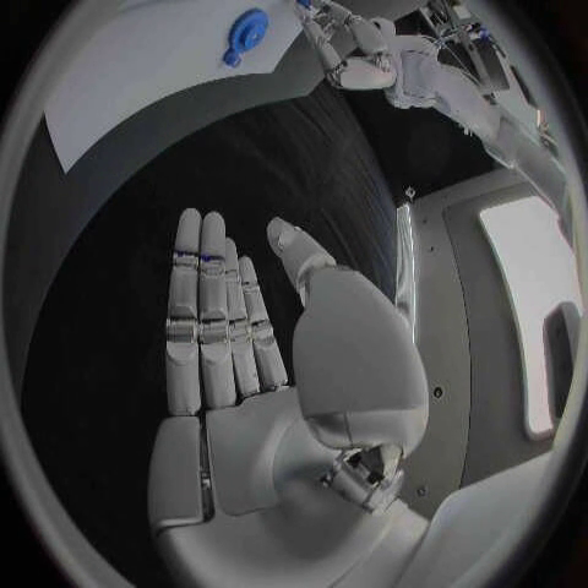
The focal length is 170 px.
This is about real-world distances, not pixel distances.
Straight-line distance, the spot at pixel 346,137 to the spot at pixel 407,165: 4.8 feet.
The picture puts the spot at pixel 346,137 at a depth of 4.5 feet.
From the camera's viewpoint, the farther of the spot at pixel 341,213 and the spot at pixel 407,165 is the spot at pixel 407,165.
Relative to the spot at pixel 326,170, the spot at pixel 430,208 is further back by 2.8 feet.
